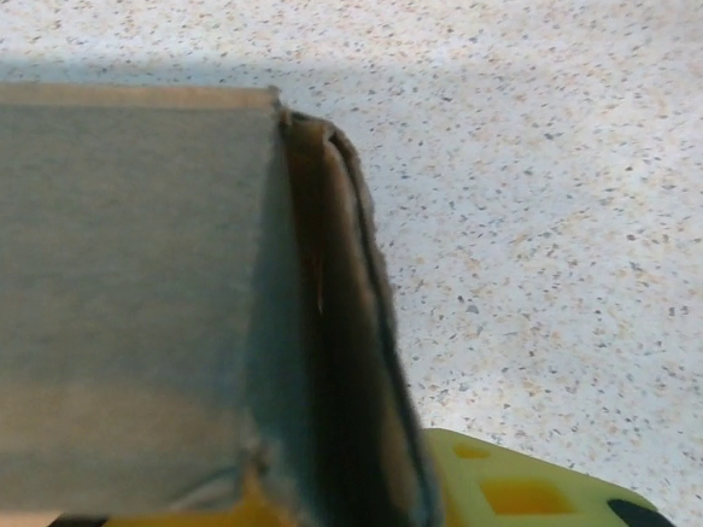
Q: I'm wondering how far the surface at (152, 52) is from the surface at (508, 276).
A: 0.224 meters.
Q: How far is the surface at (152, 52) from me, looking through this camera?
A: 0.261 meters.
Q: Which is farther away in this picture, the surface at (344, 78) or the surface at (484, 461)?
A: The surface at (344, 78).
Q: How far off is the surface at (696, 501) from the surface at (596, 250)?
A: 0.113 meters.
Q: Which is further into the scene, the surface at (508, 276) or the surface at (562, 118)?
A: The surface at (562, 118).
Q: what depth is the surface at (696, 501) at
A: 0.188 meters.
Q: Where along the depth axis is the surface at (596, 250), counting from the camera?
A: 0.228 meters.
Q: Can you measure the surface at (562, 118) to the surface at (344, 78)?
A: 0.120 meters.
